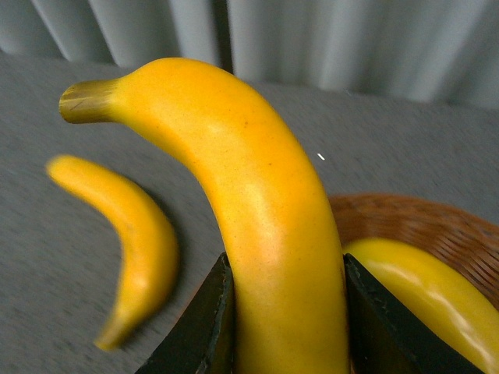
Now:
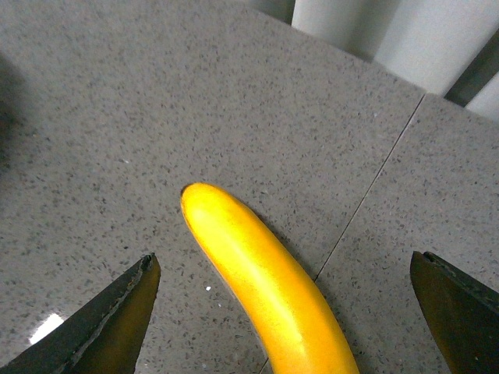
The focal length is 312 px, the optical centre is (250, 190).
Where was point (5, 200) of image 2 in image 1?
out of view
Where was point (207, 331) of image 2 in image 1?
[106, 249]
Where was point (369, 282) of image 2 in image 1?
[198, 195]
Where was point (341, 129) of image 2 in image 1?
hidden
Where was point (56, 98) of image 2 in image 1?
out of view
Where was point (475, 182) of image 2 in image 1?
hidden
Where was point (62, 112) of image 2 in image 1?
out of view
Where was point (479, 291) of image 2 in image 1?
on the gripper
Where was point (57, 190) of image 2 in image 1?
out of view
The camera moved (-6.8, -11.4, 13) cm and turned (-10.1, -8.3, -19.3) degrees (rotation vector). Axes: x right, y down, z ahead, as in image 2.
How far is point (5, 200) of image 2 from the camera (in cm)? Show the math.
Same point in image 1: out of view, so can't triangulate
Estimated depth ~ 20.9 cm
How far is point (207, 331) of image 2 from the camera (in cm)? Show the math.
Same point in image 1: (106, 249)
Lens distortion: small
With the camera's turn undone = (106, 249) rotated by (10.1, 8.3, 19.3) degrees = (156, 152)
Shift in y = 152 - 331 = -179 px
Pixels from centre = 152 - 190 = -38 px
Depth = (focal length * move down - pixels from centre * move ahead) / shift = (312 * (-11.4) - (-38) * 13) / (-179) = (-3556.8 - (-494)) / (-179) = -3062.8 / (-179) = 17.1 cm
